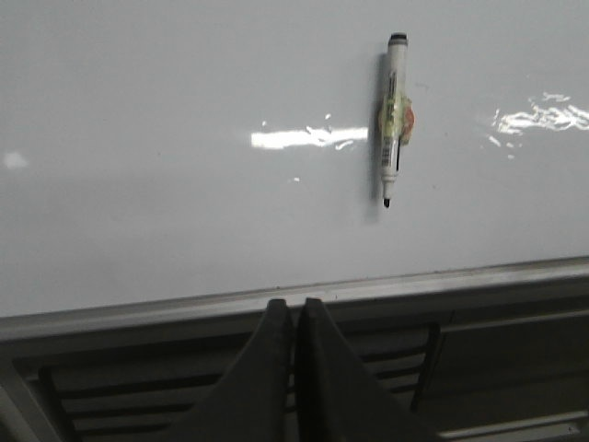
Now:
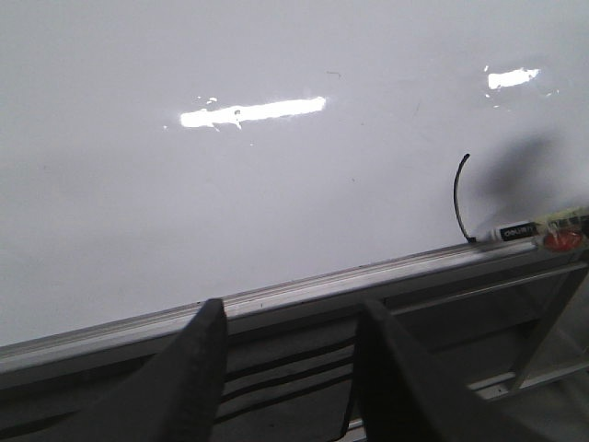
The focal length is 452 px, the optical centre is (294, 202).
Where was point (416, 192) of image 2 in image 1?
[496, 204]
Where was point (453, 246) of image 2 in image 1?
[532, 261]
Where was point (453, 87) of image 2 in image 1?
[541, 102]
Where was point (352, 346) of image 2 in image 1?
[420, 355]
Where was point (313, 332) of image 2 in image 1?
[381, 336]
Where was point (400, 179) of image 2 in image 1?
[481, 189]
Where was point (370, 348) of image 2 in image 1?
on the gripper
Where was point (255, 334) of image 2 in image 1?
hidden
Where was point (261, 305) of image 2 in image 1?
[337, 297]
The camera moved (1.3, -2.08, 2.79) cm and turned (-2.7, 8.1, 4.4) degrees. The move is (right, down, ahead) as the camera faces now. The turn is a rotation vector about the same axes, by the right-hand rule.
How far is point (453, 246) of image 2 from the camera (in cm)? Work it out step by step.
In image 1: (532, 261)
Lens distortion: small
With the camera's turn undone = (532, 261) rotated by (2.7, -8.1, -4.4) degrees = (458, 222)
Disparity in y = 222 - 246 = -24 px
Pixels from centre = 222 - 202 = 20 px
Depth = (focal length * move down - pixels from centre * move ahead) / disparity = (452 * (-2.08) - 20 * 2.79) / (-24) = (-940.16 - 55.8) / (-24) = -995.96 / (-24) = 41.5 cm
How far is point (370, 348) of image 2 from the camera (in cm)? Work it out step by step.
In image 1: it moves with the camera, so can't triangulate
Estimated depth: about 10.1 cm
